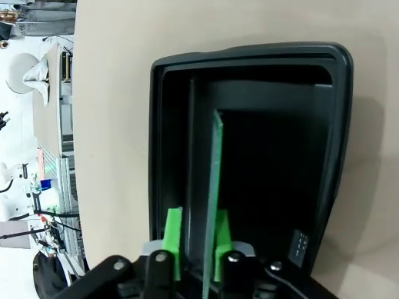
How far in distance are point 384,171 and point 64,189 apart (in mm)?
1485

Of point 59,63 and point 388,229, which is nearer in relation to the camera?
point 388,229

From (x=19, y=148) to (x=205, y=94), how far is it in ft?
8.746

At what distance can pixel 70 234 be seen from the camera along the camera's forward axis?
141.3 centimetres

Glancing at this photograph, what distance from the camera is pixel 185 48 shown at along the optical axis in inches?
8.31

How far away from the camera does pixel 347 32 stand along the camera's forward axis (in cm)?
11.4

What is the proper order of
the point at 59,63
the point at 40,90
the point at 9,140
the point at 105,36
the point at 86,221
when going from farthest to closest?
the point at 9,140, the point at 40,90, the point at 59,63, the point at 86,221, the point at 105,36

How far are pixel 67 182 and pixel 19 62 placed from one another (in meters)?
0.791

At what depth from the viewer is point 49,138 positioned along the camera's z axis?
143.0cm

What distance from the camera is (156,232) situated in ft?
0.685

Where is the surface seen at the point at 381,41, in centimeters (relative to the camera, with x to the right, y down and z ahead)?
(8.5, -5.0, 10.2)

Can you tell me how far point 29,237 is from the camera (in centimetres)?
225.3

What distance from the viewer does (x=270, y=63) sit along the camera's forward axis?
4.81 inches

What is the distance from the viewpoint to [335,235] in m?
0.131

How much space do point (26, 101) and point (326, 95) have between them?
280.7 cm

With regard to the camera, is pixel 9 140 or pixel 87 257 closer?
pixel 87 257

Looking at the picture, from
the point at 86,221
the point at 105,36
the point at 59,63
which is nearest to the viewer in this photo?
the point at 105,36

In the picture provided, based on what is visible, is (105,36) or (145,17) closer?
(145,17)

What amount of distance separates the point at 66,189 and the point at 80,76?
3.604ft

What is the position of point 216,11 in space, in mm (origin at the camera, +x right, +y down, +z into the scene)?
(13, -98, 180)

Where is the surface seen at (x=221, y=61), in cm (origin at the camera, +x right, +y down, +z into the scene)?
(1.2, -4.8, 14.3)

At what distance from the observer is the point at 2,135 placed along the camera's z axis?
2.125 meters

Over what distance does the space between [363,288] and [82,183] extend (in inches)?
18.41
